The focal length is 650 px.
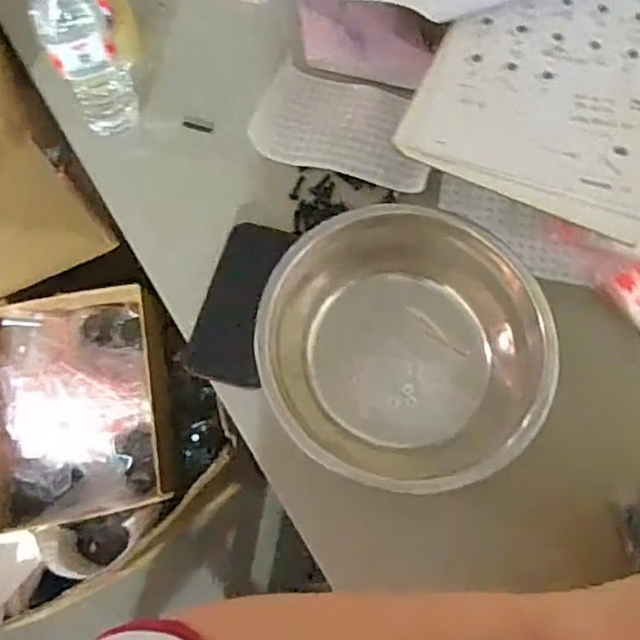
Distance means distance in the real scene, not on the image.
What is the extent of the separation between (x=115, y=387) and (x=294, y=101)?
52.2 centimetres

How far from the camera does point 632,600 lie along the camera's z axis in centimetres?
35.3

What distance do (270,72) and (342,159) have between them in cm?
13.8

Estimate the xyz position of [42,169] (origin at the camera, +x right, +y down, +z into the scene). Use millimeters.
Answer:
(-353, -192, 811)

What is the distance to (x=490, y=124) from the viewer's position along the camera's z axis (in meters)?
0.595

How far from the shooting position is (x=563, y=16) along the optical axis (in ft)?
2.045

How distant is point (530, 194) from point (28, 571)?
3.096 feet

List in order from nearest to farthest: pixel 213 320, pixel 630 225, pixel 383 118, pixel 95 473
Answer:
pixel 630 225, pixel 213 320, pixel 383 118, pixel 95 473

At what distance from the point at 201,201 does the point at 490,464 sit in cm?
38.0

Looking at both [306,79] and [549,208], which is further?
[306,79]

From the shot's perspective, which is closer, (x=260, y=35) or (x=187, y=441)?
(x=260, y=35)

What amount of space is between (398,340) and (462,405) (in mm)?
91

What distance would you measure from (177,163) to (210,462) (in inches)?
20.86

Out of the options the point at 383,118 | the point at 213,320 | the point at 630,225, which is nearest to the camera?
the point at 630,225

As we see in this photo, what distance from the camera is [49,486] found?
0.986m

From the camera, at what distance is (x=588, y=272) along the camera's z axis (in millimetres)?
656

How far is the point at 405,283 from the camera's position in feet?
2.204

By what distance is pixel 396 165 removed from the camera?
0.698m

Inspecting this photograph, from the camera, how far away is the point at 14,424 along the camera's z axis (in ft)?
3.212

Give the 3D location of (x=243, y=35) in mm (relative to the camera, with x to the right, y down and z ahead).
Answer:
(-91, -335, 735)

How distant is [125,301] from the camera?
105.7 cm

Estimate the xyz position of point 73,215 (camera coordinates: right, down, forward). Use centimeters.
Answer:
(-34.1, -14.6, 89.1)

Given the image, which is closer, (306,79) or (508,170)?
(508,170)
